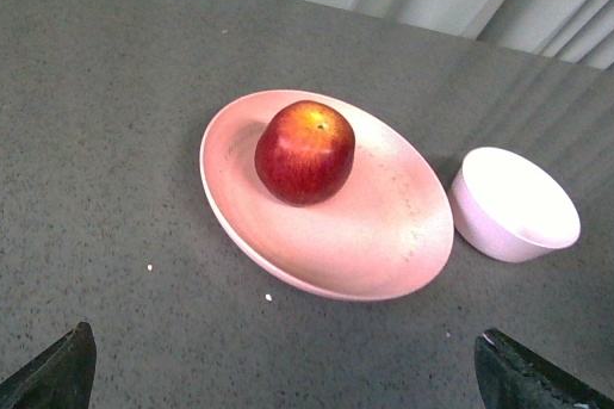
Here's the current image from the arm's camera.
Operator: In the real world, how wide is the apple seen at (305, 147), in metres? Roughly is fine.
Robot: Roughly 0.07 m.
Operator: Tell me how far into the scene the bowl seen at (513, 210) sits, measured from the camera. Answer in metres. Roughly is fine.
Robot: Estimated at 0.46 m.
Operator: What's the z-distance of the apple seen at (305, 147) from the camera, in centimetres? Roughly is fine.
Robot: Looks like 34 cm.
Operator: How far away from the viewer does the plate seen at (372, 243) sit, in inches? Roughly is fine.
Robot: The plate seen at (372, 243) sits about 15 in away.
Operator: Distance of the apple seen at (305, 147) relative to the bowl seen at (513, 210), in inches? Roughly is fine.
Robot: About 10 in apart.
